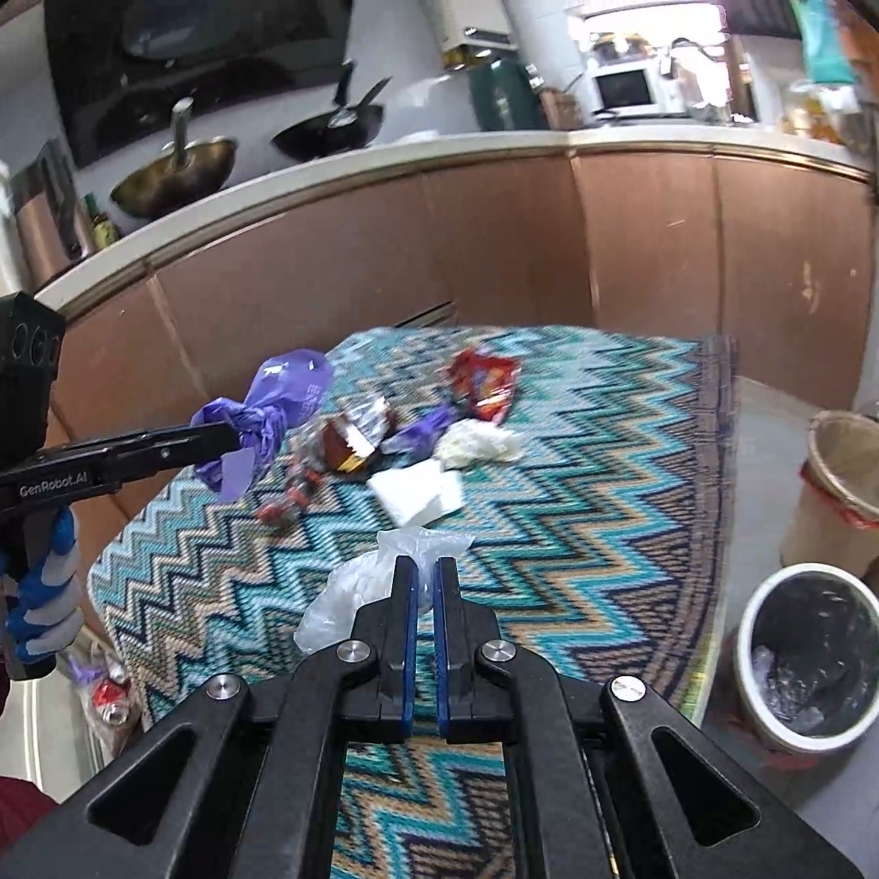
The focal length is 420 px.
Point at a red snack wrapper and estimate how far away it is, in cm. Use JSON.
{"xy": [483, 379], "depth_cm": 41.3}
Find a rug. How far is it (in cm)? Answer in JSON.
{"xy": [596, 554], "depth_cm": 25.3}
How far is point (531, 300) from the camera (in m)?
1.07
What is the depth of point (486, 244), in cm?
91.4
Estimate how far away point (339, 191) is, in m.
0.66
